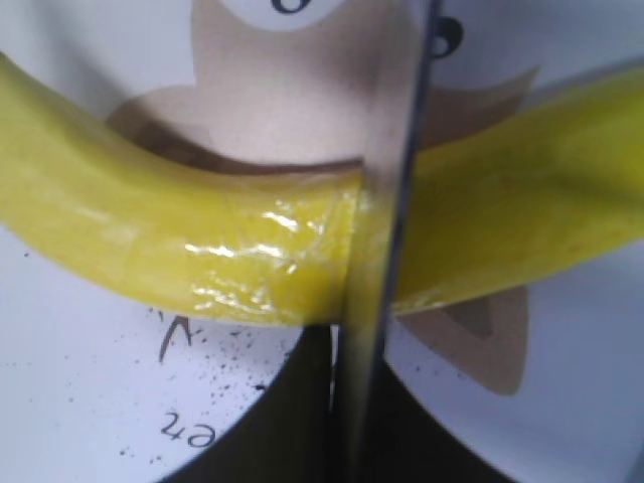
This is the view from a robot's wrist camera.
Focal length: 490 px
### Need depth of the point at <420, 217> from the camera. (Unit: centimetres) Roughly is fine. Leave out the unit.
11

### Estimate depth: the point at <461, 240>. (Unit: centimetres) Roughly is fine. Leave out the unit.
10

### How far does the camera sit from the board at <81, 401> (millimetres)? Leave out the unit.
151

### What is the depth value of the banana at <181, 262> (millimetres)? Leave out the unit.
107

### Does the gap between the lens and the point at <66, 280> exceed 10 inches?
No.

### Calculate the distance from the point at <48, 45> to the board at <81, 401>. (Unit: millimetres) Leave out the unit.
102

